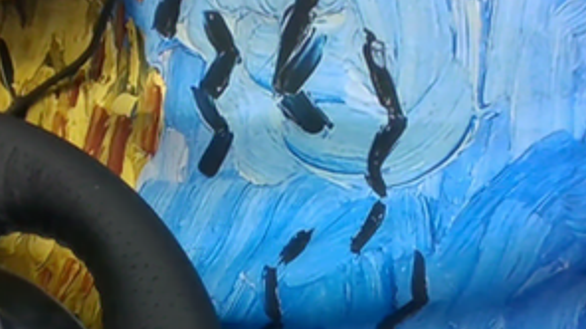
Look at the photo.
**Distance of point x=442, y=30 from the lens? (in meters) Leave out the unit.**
0.381

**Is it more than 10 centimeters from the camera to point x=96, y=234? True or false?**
True.

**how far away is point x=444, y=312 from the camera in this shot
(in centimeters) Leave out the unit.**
40.1

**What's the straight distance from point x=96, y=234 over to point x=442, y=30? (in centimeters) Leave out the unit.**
18.7

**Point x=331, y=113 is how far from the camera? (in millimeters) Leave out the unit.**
385

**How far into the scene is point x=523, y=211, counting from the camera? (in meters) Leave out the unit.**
0.386

